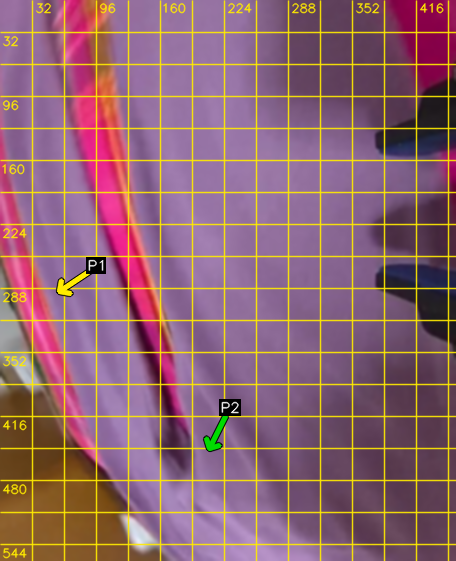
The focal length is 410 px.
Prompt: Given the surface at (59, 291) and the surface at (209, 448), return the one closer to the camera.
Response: The surface at (209, 448)

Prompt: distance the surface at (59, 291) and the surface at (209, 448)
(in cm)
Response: 19.5 cm

